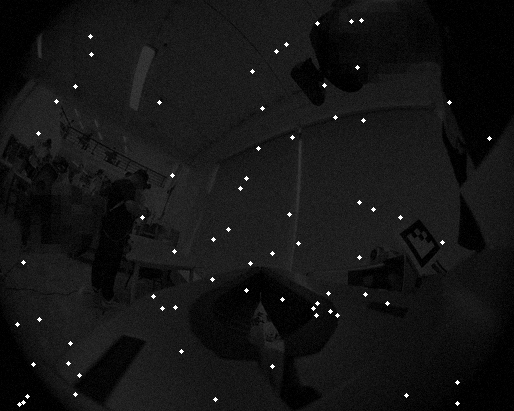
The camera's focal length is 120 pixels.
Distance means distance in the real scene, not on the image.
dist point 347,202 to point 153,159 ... 8.37 m
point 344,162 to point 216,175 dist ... 2.07 m
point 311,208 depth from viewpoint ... 0.97 m
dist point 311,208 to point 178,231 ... 2.28 m
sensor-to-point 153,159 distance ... 5.27 m
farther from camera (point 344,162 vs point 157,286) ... Point 157,286
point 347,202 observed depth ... 0.82 m
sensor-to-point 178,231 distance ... 2.03 m
